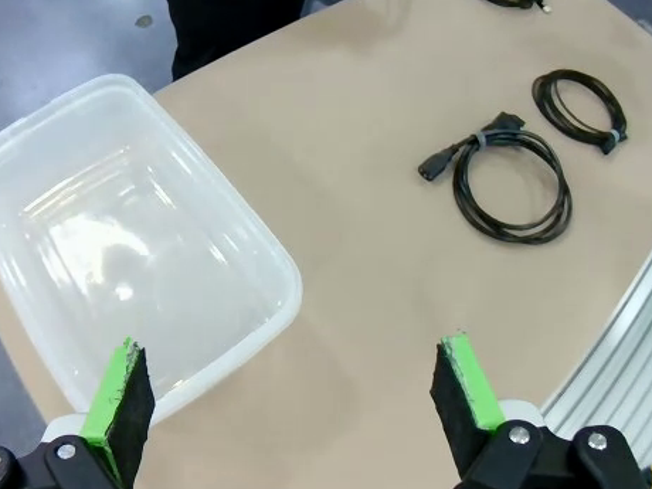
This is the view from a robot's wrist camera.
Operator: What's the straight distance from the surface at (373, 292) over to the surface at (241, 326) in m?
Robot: 0.141 metres.
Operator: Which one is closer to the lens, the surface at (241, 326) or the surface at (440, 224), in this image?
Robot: The surface at (241, 326).
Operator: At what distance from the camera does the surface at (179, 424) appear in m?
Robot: 0.450 metres.
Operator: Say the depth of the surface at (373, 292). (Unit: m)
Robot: 0.535 metres.
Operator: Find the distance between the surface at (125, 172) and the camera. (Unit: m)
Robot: 0.562 metres.
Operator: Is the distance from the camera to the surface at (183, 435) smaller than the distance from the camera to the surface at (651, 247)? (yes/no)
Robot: Yes.
